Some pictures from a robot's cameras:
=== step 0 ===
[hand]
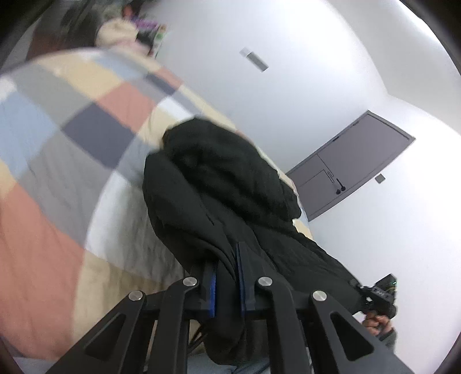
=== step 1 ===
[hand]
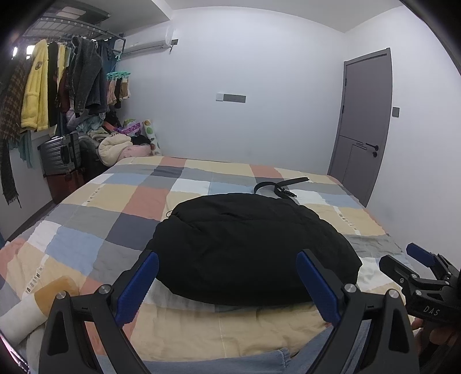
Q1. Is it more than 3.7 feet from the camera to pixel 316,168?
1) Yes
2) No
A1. 1

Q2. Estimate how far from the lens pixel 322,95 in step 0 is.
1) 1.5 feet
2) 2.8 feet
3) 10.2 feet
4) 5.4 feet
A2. 4

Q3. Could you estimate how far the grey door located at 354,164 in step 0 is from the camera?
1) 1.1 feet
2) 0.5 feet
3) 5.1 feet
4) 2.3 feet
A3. 3

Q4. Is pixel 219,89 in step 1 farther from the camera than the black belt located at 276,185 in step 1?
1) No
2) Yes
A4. 2

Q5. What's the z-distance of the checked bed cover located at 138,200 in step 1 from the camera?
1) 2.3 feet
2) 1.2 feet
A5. 1

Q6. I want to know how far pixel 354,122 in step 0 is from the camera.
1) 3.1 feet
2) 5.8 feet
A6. 2

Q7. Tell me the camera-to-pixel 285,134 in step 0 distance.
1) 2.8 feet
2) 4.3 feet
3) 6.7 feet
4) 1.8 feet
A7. 3

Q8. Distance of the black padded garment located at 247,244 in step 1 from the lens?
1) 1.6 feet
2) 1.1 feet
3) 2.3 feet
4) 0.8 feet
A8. 2

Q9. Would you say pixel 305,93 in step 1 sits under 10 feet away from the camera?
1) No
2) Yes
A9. 2

